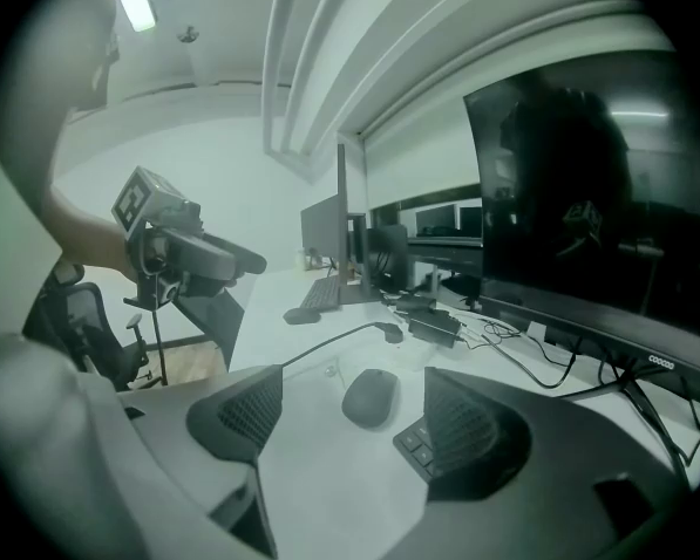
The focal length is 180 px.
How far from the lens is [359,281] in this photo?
86.5 cm

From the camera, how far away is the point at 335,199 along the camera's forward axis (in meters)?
0.943

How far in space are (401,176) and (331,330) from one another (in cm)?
95.9

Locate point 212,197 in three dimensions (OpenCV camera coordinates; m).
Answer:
(-1.421, -0.863, 1.468)

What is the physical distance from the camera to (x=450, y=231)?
0.845m

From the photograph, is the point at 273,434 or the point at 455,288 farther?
the point at 455,288

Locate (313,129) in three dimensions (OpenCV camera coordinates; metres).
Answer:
(-0.333, -1.389, 1.324)

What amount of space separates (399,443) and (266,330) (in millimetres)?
423

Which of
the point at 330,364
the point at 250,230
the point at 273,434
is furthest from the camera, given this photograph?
the point at 250,230

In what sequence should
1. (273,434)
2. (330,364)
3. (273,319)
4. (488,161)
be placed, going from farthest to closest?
(273,319) > (330,364) > (488,161) > (273,434)

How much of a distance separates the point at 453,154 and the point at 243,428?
38.28 inches

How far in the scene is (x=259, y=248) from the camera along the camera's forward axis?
177.4cm

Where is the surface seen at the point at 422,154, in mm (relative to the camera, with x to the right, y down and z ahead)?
(373, -650, 762)

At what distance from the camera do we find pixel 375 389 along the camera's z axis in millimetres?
214

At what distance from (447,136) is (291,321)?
0.987m

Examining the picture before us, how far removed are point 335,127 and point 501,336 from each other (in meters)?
1.578

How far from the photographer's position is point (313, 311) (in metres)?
0.533

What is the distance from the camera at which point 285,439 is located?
170 millimetres

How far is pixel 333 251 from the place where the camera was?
1.064 m

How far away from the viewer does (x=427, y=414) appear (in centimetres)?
7.2

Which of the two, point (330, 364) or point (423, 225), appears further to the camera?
point (423, 225)

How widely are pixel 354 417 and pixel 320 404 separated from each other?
0.204 feet
